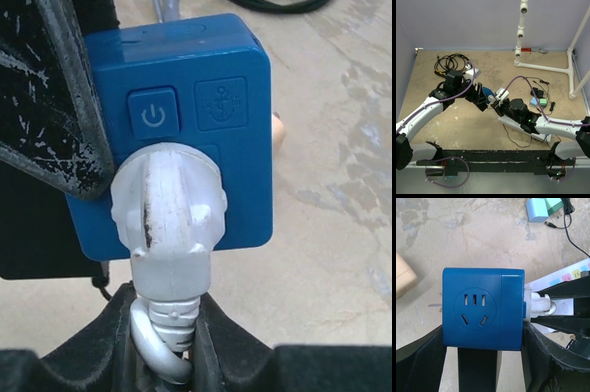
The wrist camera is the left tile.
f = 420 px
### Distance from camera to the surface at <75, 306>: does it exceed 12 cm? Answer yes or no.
yes

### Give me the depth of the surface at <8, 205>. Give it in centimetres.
13.8 cm

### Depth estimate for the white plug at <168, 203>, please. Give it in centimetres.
9.9 cm

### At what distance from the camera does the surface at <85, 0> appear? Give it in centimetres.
13.6 cm

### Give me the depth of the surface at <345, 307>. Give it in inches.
11.3 in

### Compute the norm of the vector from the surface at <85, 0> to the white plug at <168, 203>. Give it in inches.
3.1 in

